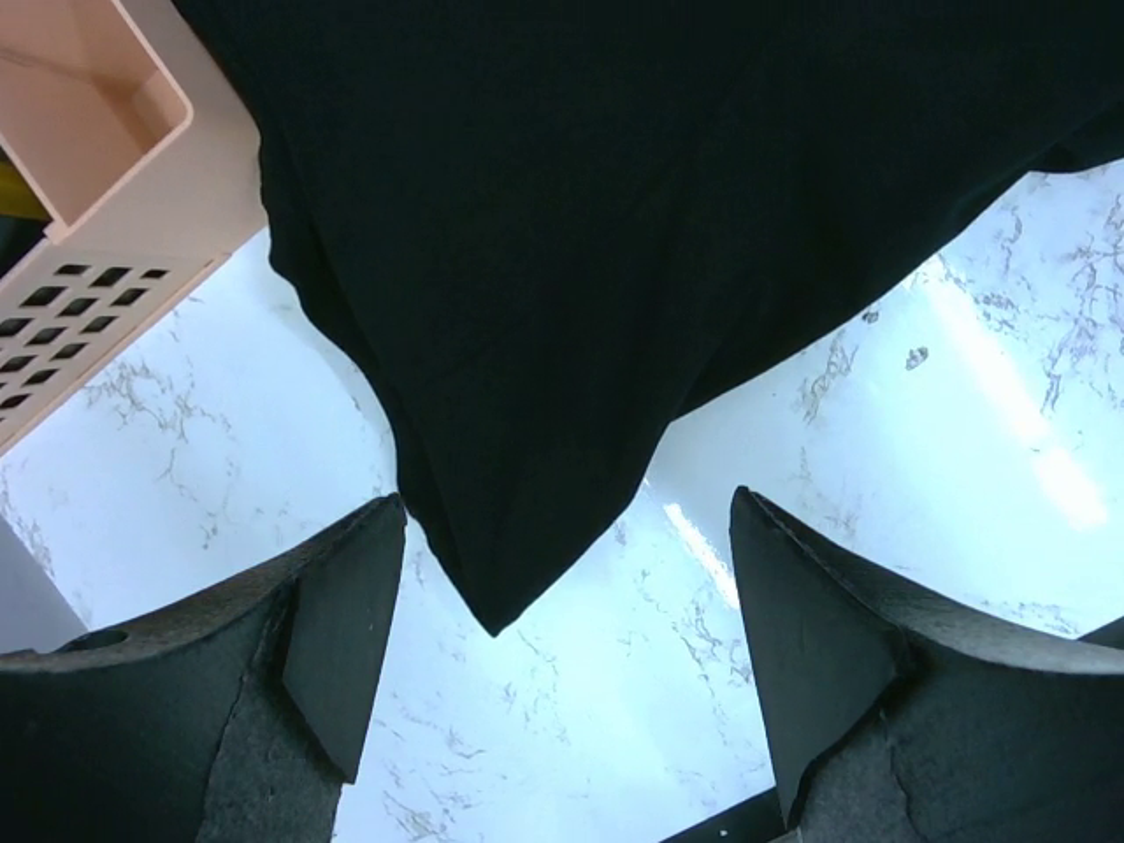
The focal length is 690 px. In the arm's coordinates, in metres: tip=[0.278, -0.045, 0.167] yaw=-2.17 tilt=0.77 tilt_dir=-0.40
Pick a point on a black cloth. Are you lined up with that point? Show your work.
Black cloth: pixel (564, 220)
Spot straight below the gripper: (631, 427)
Error right in the image ≈ -0.027 m
Error up in the image ≈ 0.082 m
Image right, in the arm's axes = (cos(yaw), sin(yaw)) = (cos(-2.17), sin(-2.17)) = (-0.564, -0.826)
Image up, in the arm's axes = (-sin(yaw), cos(yaw)) = (0.826, -0.564)
Move = error right · image right + error up · image up = -0.027 · (-0.564, -0.826) + 0.082 · (0.826, -0.564) = (0.083, -0.024) m
Goal = tip + move = (0.278, -0.045) + (0.083, -0.024) = (0.361, -0.069) m
Distance to move = √(0.083² + (-0.024)²) = 0.086 m
Lined up (within 0.02 m)? 0.086 ≥ 0.02, so no
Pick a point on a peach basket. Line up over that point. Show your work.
Peach basket: pixel (127, 130)
Spot straight below the gripper: (631, 427)
Error right in the image ≈ -0.212 m
Error up in the image ≈ 0.124 m
Image right, in the arm's axes = (cos(yaw), sin(yaw)) = (cos(-2.17), sin(-2.17)) = (-0.564, -0.826)
Image up, in the arm's axes = (-sin(yaw), cos(yaw)) = (0.826, -0.564)
Move = error right · image right + error up · image up = -0.212 · (-0.564, -0.826) + 0.124 · (0.826, -0.564) = (0.222, 0.105) m
Goal = tip + move = (0.278, -0.045) + (0.222, 0.105) = (0.500, 0.060) m
Distance to move = √(0.222² + 0.105²) = 0.246 m
Lined up already (within 0.02 m)? 0.246 ≥ 0.02, so no
